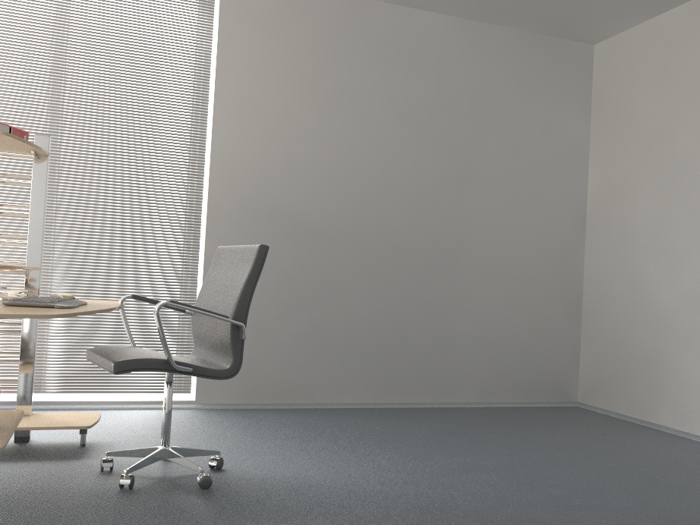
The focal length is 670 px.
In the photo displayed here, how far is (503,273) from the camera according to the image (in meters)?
5.32

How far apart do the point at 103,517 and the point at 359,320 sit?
2.72 metres

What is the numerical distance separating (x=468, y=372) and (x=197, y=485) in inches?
112

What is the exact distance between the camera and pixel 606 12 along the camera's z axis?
499 cm

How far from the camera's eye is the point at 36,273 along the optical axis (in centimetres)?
339

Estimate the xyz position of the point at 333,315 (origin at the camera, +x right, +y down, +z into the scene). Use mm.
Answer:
(-118, 379, 4836)

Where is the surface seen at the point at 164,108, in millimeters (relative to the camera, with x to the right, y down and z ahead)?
(-1250, -1035, 4514)

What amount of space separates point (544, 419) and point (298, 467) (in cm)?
233

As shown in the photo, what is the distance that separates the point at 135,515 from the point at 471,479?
5.11 feet

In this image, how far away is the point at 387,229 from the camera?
4986 mm

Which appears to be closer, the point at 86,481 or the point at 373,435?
the point at 86,481

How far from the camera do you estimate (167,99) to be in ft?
14.8

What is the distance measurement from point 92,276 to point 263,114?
159 centimetres

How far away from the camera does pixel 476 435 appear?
418 centimetres

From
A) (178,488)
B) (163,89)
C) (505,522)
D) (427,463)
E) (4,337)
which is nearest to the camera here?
(505,522)

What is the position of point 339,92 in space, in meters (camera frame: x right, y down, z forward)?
(-0.07, -1.23, 4.87)

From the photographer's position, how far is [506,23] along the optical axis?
529cm

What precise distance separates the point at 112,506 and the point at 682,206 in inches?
160

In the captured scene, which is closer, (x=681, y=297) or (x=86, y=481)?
(x=86, y=481)

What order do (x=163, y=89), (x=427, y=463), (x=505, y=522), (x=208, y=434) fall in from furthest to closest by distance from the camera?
(x=163, y=89) > (x=208, y=434) > (x=427, y=463) > (x=505, y=522)

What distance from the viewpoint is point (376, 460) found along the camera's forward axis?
344cm

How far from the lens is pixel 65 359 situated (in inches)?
169

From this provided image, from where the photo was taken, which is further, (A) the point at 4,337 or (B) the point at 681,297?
(B) the point at 681,297
